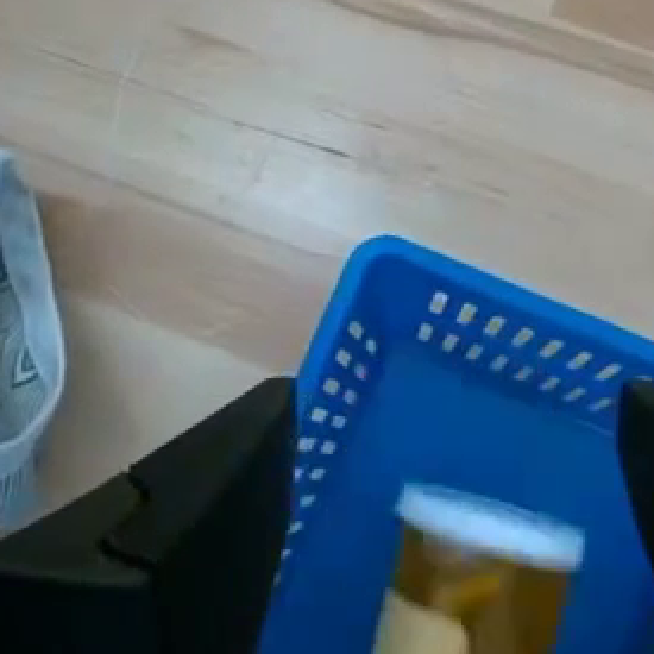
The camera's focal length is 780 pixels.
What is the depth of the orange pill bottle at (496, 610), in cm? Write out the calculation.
Actual size ≈ 3.7 cm
Edge pixels: (392, 591), (560, 622)
Size in pixels = √((560 − 392)² + (622 − 591)²) = 171 px
Distance = focal length × actual size / size in pixels = 780 × 3.7 / 171 = 16.9 cm
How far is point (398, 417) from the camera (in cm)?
21.6
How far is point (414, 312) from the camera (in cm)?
19.2
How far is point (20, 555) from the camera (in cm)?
5.7
